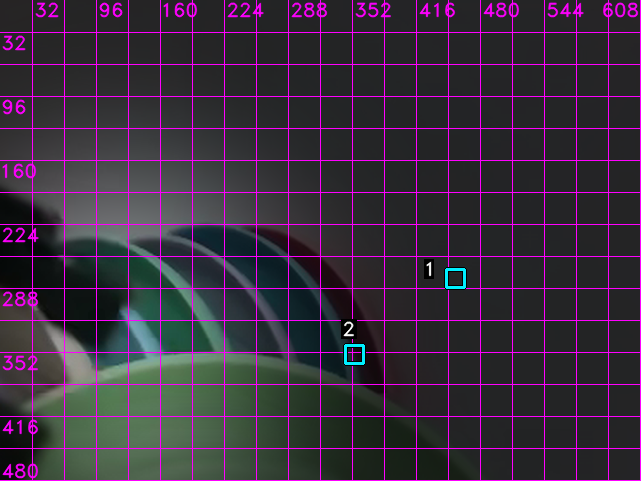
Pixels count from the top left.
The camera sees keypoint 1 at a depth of 47 cm.
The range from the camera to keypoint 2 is 47 cm.
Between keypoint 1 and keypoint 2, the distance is 6 cm.
